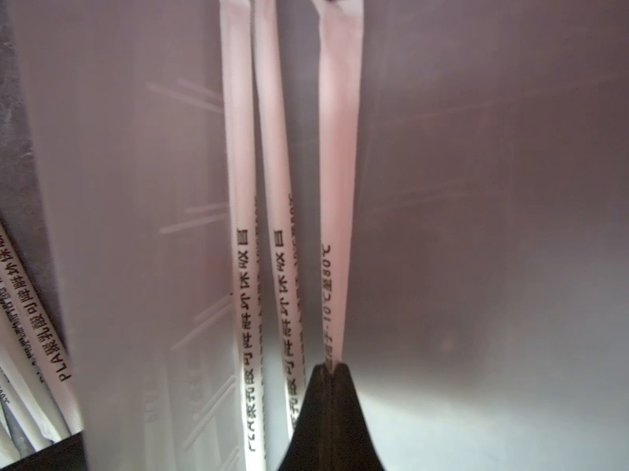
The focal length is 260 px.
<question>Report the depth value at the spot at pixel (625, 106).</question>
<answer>6 centimetres</answer>
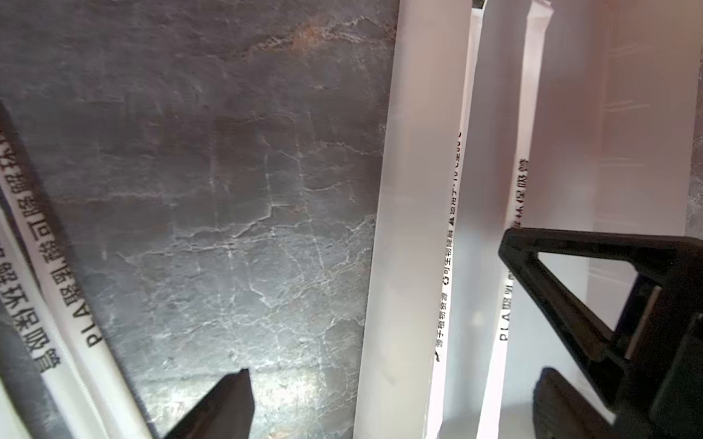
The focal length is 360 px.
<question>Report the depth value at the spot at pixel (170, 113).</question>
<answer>15 centimetres</answer>
